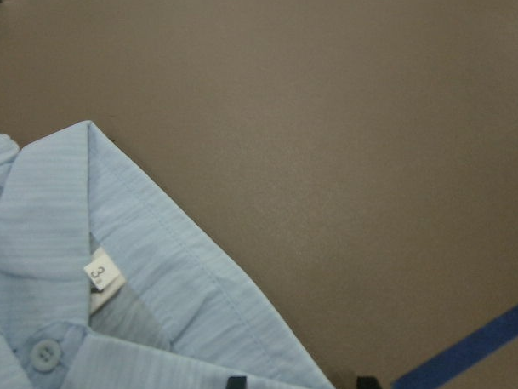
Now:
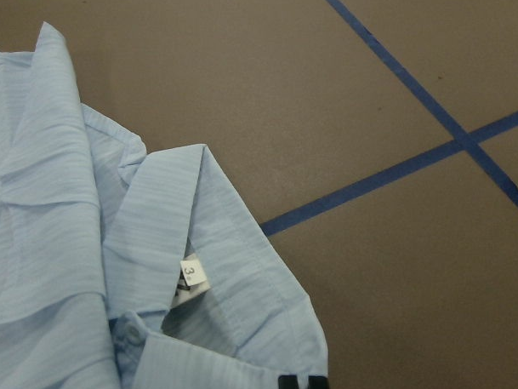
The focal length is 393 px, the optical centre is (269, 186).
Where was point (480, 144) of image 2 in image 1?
out of view
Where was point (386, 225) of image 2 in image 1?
out of view
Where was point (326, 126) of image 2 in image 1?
out of view
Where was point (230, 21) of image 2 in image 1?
[408, 10]
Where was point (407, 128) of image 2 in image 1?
out of view
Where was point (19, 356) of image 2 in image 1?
out of view
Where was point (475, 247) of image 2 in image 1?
out of view
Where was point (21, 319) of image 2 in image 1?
out of view
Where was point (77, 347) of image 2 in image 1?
out of view
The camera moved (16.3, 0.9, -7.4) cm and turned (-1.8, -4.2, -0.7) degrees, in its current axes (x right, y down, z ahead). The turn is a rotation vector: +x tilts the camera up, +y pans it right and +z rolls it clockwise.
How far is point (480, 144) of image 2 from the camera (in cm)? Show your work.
Same point in image 1: out of view, so can't triangulate
Depth by eye ≈ 25.8 cm
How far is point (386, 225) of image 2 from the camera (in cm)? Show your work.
Same point in image 1: out of view, so can't triangulate
Depth by eye ≈ 23.3 cm
